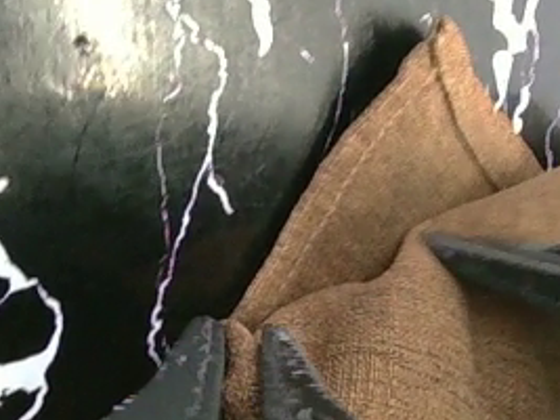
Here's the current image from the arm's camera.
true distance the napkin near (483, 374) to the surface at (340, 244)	4.1 centimetres.
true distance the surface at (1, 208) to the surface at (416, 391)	8.6 centimetres.
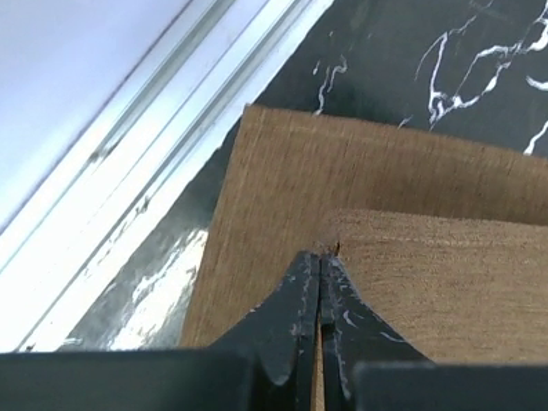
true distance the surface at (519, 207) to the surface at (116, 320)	19.4 centimetres.
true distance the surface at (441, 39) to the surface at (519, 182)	7.8 centimetres.
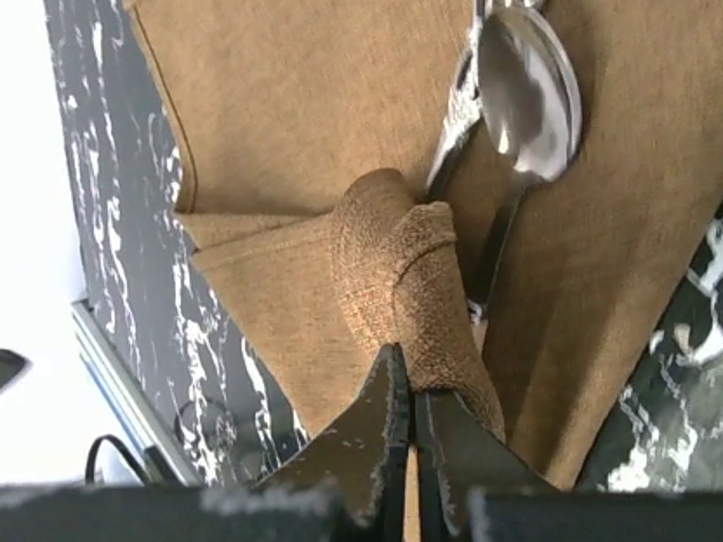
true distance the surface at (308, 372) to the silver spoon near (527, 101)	15.6 centimetres.
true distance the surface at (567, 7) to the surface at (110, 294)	52.9 centimetres.
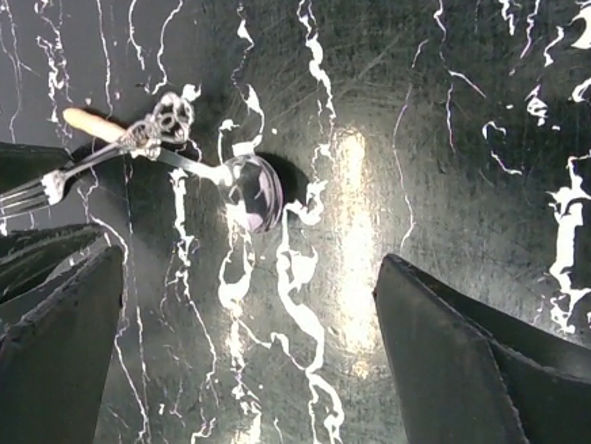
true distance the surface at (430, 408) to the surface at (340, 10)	17.5 centimetres.
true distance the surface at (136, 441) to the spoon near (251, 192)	21.9 centimetres.
